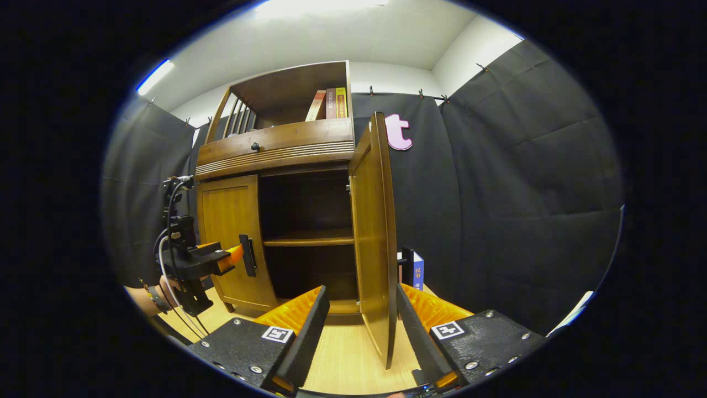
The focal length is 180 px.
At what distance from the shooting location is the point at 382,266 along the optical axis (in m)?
0.192

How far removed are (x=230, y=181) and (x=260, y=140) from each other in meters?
0.172

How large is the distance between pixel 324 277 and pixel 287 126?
0.765 m

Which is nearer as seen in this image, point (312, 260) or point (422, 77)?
point (312, 260)

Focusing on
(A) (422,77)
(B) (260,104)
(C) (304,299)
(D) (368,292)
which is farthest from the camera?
(A) (422,77)

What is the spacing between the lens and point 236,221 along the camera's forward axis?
44.6 centimetres

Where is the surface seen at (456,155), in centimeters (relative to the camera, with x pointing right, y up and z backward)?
(68.1, 36.7, -100.3)

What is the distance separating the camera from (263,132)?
456 mm

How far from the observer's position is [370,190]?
232 millimetres

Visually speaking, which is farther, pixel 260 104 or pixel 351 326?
pixel 260 104

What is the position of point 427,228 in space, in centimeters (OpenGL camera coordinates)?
(42.9, -16.9, -97.5)

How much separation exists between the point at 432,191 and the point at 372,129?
35.59 inches

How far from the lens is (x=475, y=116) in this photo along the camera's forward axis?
781 millimetres

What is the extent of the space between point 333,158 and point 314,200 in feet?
1.440

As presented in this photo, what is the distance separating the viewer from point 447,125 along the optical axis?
104.3 cm

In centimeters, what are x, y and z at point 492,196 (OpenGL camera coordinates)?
(75.2, 4.3, -74.6)

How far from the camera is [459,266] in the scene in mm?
954

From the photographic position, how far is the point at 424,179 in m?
0.986

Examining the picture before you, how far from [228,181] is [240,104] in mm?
621

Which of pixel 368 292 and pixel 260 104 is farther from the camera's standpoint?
pixel 260 104

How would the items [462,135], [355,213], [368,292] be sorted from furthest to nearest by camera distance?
[462,135] → [355,213] → [368,292]

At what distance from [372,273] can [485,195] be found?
2.985 feet

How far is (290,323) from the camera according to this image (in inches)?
3.12
